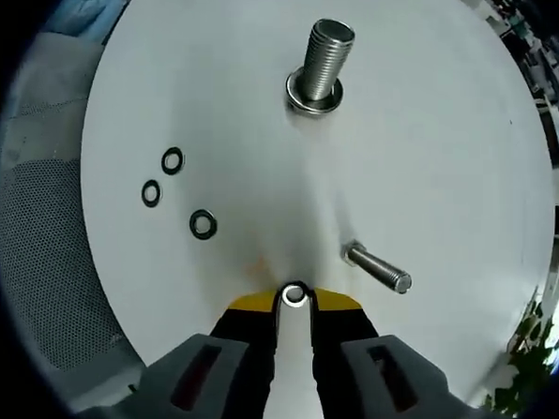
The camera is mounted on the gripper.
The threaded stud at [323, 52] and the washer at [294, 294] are 139 mm apart.
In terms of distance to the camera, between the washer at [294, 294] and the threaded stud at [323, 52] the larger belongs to the washer.
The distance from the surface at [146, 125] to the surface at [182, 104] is 34 mm.
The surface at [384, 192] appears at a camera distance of 123 mm.
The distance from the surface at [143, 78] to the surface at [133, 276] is 174 mm.
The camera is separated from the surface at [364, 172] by 122 mm.
